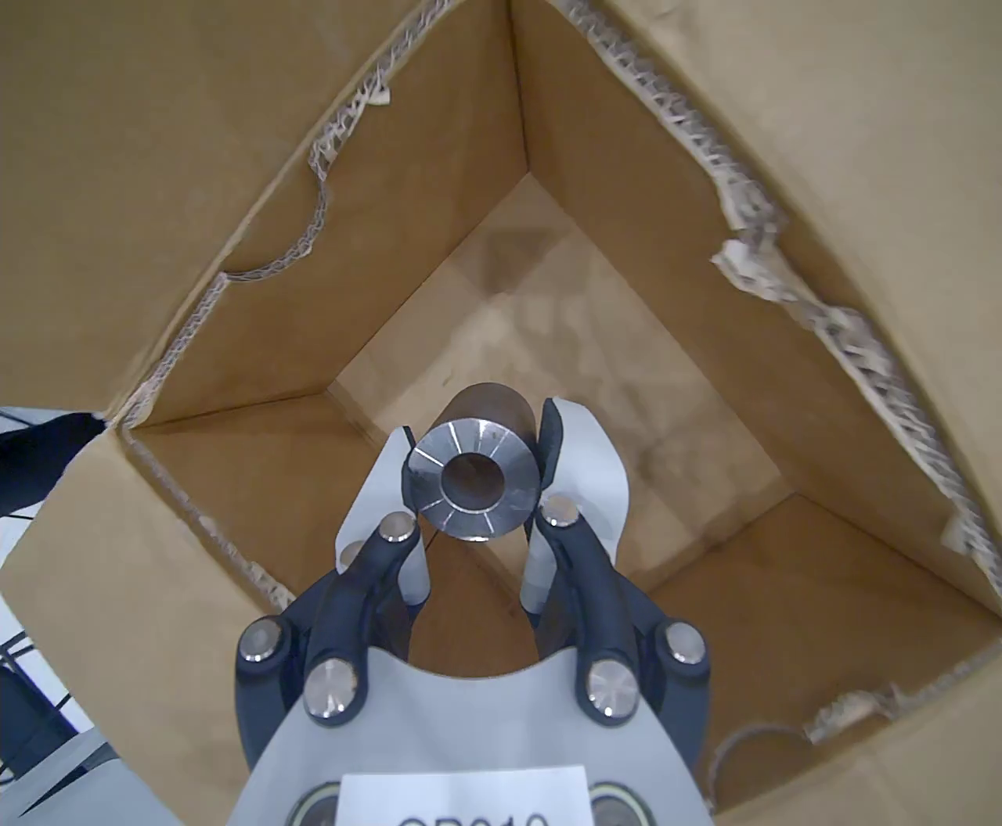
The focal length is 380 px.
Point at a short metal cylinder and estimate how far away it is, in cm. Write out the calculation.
Pixel: (474, 472)
Endpoints: (408, 468), (535, 457)
Span in pixels = √((535 − 408)² + (468 − 457)²) = 127 px
Actual span ≈ 3.6 cm
Distance = focal length × actual span ÷ span in pixels = 380 × 3.6 ÷ 127 = 10.8 cm
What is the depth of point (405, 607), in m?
0.09
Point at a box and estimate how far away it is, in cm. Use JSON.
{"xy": [530, 207], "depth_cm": 25.4}
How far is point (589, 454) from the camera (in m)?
0.10
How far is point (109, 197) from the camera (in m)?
0.09
